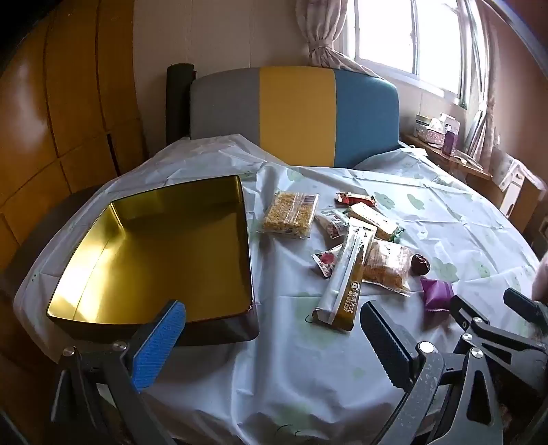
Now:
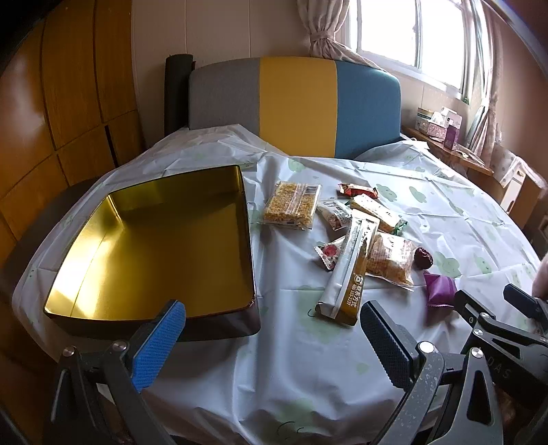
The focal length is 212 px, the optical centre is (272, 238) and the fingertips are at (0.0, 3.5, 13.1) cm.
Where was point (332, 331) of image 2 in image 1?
[329, 336]
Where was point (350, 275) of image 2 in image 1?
[346, 282]
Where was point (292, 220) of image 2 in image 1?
[290, 229]
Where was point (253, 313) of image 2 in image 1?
[251, 318]
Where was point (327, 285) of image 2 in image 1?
[324, 291]
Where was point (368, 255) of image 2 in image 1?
[365, 262]
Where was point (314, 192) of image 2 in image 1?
[312, 201]
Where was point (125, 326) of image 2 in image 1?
[129, 329]
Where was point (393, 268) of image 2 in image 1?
[390, 274]
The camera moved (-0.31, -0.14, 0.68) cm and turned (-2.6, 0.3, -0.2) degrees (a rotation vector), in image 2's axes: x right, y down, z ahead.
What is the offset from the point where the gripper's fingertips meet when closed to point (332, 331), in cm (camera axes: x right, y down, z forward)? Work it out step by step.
Same point in image 1: (329, 336)
Lens distortion: too large to triangulate
Estimated depth ≈ 18.6 cm
Right of the camera ≈ 5.8 cm
Down from the camera ≈ 9.0 cm
Offset = (right, down, depth) - fingertips = (5.8, 9.0, 18.6) - (0.0, 3.5, 13.1) = (5.8, 5.5, 5.5) cm
Between the fingers? no
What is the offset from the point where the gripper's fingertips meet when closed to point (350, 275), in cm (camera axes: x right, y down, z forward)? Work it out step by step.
Same point in image 1: (346, 282)
Lens distortion: small
With the camera's turn undone = (346, 282) rotated by (2.6, -0.3, 0.2) degrees = (344, 272)
Parallax in x = 344 - 350 = -6 px, too small to triangulate
Estimated depth ≈ 21.4 cm
Right of the camera ≈ 8.4 cm
Down from the camera ≈ 3.9 cm
Offset = (right, down, depth) - fingertips = (8.4, 3.9, 21.4) - (0.0, 3.5, 13.1) = (8.4, 0.4, 8.3) cm
Between the fingers? no
